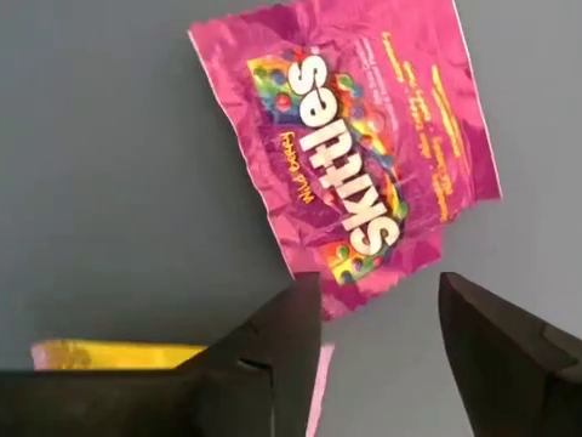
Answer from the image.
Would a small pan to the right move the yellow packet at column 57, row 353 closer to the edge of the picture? yes
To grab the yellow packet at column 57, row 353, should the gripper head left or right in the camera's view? left
